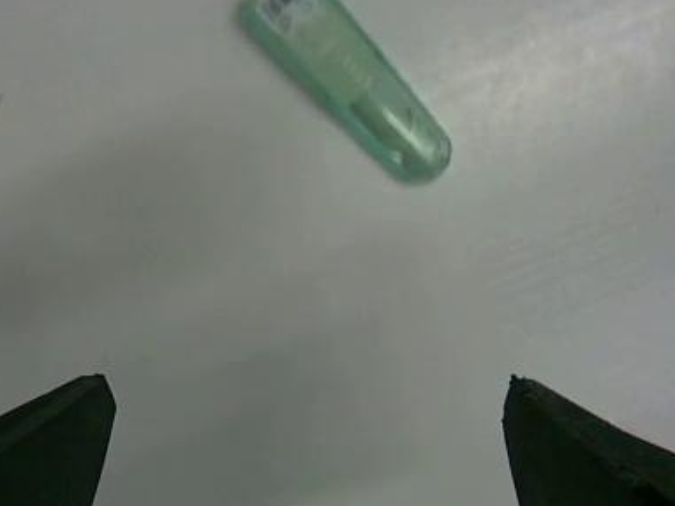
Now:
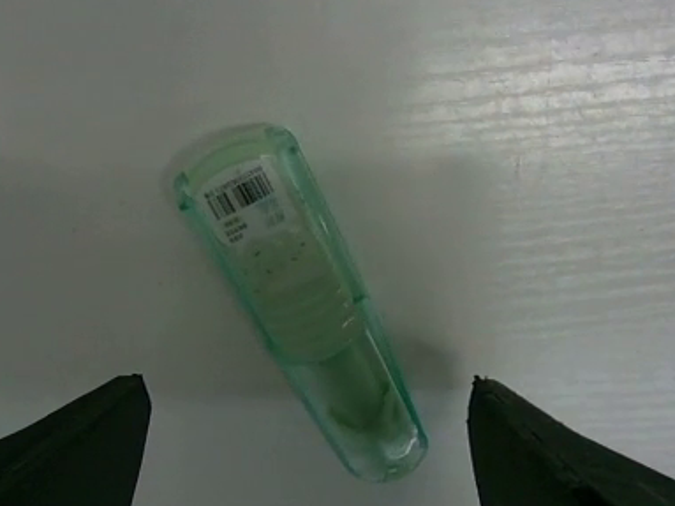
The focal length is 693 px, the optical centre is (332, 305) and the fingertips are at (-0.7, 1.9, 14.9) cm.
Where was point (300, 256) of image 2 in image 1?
[330, 29]
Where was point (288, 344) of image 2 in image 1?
[338, 92]
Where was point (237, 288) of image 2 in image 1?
[296, 64]
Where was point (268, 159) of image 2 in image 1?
out of view
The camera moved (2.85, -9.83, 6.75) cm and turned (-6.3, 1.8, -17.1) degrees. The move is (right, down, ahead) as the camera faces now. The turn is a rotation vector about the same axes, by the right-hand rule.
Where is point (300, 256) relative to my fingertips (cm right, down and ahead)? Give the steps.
Same point in image 1: (330, 29)
Lens distortion: small
With the camera's turn undone = (330, 29) rotated by (6.3, -1.8, 17.1) degrees = (405, -53)
Disparity in y = -53 - 256 = -309 px
Pixels from centre = -53 - 305 = -358 px
Depth = (focal length * move down - pixels from centre * move ahead) / disparity = (693 * (-9.83) - (-358) * 6.75) / (-309) = (-6812.19 - (-2416.5)) / (-309) = -4395.69 / (-309) = 14.2 cm
Right of the camera = (x - centre x) * depth / focal length = (300 - 332) * 14.2 / 693 = -0.7 cm
Down from the camera = (y - centre y) * depth / focal length = (256 - 305) * 14.2 / 693 = -1.0 cm
Offset = (right, down, depth) - fingertips = (-0.7, -1.0, 14.2) - (-0.7, 1.9, 14.9) = (0.0, -2.9, -0.7) cm
Would the fingertips close on that exact spot? no
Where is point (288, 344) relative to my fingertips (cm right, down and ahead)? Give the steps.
Same point in image 1: (338, 92)
Lens distortion: small
With the camera's turn undone = (338, 92) rotated by (6.3, -1.8, 17.1) degrees = (393, 15)
Disparity in y = 15 - 344 = -329 px
Pixels from centre = 15 - 305 = -290 px
Depth = (focal length * move down - pixels from centre * move ahead) / disparity = (693 * (-9.83) - (-290) * 6.75) / (-329) = (-6812.19 - (-1957.5)) / (-329) = -4854.69 / (-329) = 14.8 cm
Right of the camera = (x - centre x) * depth / focal length = (288 - 332) * 14.8 / 693 = -0.9 cm
Down from the camera = (y - centre y) * depth / focal length = (344 - 305) * 14.8 / 693 = 0.8 cm
Offset = (right, down, depth) - fingertips = (-0.9, 0.8, 14.8) - (-0.7, 1.9, 14.9) = (-0.2, -1.1, -0.1) cm
Would the fingertips close on that exact spot? maybe
